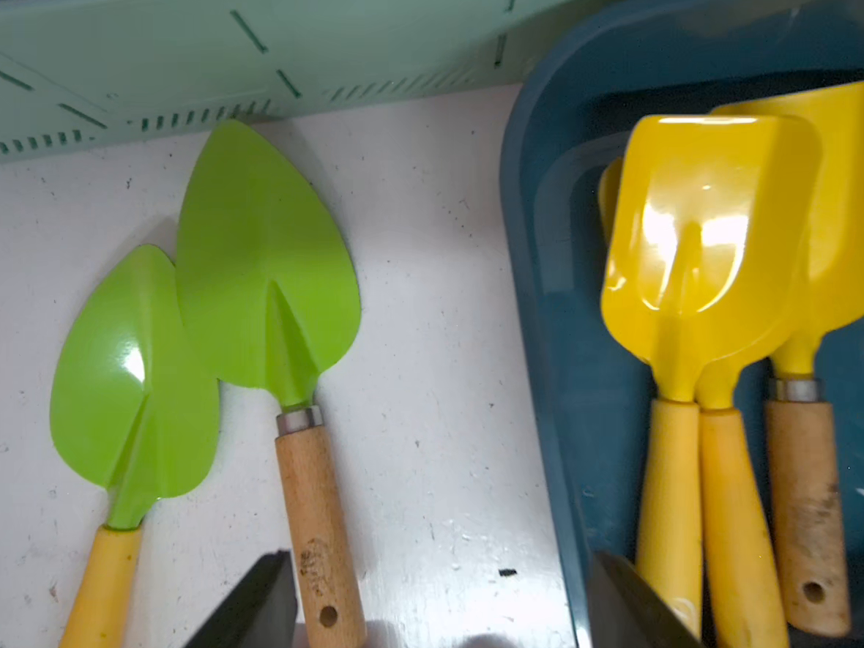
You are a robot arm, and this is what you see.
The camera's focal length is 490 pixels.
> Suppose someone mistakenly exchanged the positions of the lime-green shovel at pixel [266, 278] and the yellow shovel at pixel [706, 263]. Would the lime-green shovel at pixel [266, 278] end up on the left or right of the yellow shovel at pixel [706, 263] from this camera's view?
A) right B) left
A
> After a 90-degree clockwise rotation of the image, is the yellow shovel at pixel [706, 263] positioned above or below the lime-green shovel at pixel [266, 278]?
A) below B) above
A
